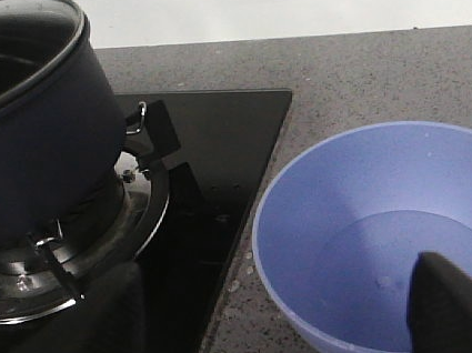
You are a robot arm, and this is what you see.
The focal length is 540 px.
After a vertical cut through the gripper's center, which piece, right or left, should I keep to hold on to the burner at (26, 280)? left
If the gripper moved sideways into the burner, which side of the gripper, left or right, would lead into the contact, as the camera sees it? left
